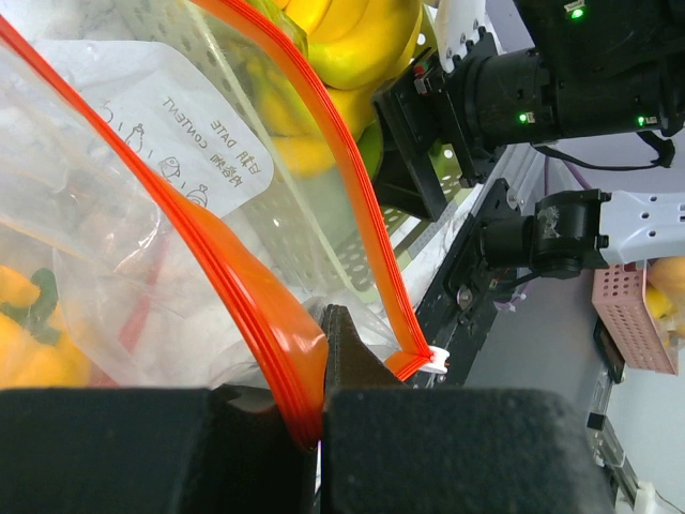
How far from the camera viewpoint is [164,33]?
0.241m

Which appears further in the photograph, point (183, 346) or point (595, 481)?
point (183, 346)

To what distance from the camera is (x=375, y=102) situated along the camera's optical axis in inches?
10.03

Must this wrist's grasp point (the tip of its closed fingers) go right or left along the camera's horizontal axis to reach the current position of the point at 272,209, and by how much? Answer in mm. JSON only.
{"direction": "left", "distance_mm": 43}

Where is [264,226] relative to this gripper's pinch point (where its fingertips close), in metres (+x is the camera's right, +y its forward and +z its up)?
(-0.050, 0.147, 0.044)

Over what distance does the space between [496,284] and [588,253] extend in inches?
5.65

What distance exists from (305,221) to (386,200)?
7.5 centimetres

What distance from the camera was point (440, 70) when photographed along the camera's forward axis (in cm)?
24.6

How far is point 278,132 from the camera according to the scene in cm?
27.7

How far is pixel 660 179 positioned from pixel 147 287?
76.3 cm

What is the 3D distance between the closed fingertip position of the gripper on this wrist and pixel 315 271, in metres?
0.149

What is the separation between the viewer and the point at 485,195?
0.547 meters

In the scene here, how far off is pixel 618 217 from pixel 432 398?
45.0 centimetres

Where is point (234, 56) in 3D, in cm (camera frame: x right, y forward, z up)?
(-6.5, 24.2, 12.0)

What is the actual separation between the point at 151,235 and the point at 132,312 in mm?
50

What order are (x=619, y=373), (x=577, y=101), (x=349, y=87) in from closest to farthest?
(x=577, y=101) < (x=349, y=87) < (x=619, y=373)

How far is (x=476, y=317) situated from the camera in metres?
0.520

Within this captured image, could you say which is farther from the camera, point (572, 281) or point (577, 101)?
point (572, 281)

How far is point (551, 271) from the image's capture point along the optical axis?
441 mm

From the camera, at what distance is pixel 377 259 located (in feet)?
0.566

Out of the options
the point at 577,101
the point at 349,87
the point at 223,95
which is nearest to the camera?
the point at 577,101

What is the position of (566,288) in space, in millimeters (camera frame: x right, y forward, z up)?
(375, 710, -44)

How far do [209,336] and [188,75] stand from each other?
171 mm

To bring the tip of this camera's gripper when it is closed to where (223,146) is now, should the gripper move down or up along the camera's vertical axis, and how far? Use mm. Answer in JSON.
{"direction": "up", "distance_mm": 88}

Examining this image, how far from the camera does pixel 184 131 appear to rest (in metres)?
0.246

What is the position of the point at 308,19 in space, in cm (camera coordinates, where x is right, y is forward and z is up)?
(-2.8, 30.8, 18.0)

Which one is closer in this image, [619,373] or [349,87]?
[349,87]
